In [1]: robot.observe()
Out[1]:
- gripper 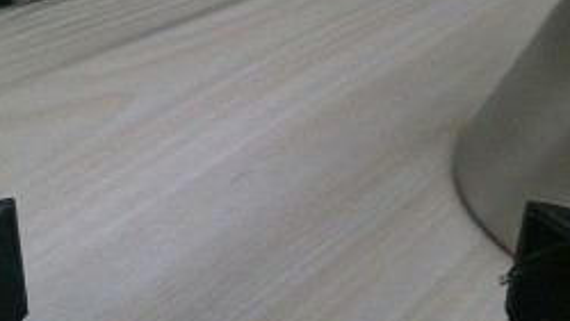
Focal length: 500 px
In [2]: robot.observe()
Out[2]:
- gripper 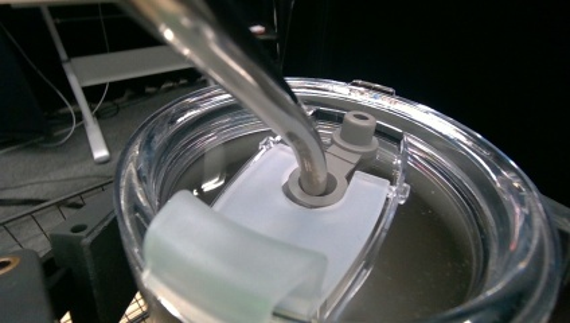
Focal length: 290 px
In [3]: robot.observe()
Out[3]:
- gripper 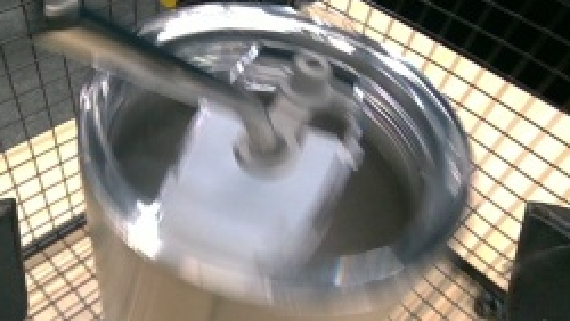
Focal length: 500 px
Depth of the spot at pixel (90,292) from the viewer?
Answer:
0.250 meters
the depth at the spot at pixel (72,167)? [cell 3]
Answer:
0.306 meters
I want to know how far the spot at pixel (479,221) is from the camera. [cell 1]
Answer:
0.192 meters
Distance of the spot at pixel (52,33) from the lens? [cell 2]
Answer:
1.449 meters
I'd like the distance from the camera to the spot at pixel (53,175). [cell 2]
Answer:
1.414 meters
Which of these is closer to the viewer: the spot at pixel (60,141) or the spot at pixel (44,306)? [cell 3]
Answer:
The spot at pixel (44,306)
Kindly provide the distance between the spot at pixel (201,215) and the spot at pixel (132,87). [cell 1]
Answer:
0.069 meters
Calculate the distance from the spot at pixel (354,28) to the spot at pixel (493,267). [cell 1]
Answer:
0.139 meters
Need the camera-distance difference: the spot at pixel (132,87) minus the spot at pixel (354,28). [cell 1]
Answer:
-0.061 meters
